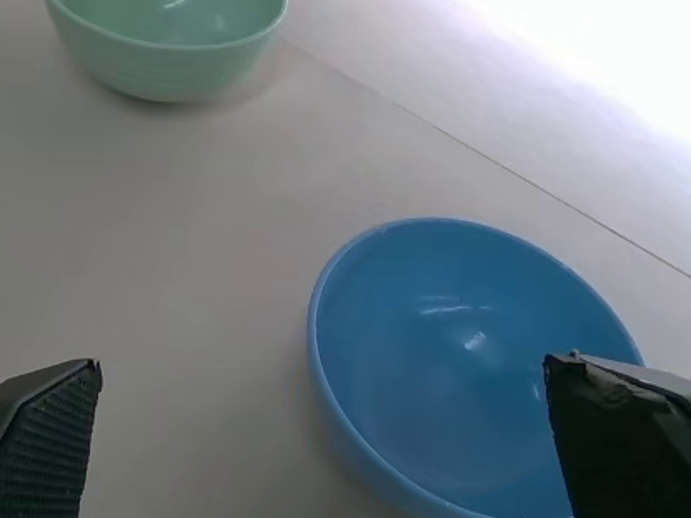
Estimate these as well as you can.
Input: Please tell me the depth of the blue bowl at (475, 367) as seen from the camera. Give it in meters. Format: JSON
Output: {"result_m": 0.289}
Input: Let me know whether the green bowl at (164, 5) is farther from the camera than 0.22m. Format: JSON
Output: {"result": true}
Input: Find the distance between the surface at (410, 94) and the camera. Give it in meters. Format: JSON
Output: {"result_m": 0.442}
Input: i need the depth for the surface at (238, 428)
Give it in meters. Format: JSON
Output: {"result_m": 0.241}
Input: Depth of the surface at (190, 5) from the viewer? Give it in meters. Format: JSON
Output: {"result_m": 0.388}
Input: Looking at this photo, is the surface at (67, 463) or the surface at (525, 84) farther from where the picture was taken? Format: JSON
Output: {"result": "surface at (525, 84)"}
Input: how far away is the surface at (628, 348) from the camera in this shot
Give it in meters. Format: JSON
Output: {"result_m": 0.262}
